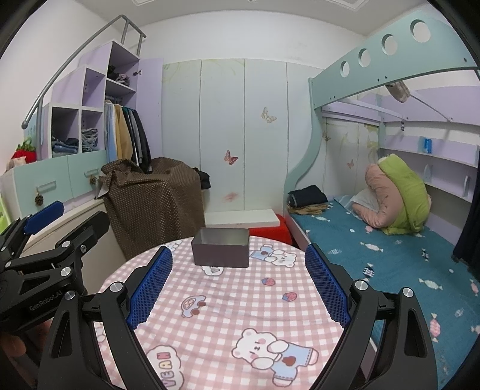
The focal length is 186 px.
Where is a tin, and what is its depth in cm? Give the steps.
Location: (221, 246)
Edge pixels: (191, 246), (248, 248)
Apparent size = sqrt((248 - 191)**2 + (248 - 246)**2) = 57 px
True size ~ 14.2 cm
Distance from the camera = focal length * true size / apparent size = 186 * 14.2 / 57 = 46.3 cm
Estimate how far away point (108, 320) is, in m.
0.05
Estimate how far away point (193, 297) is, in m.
0.35
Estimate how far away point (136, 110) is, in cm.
139.3
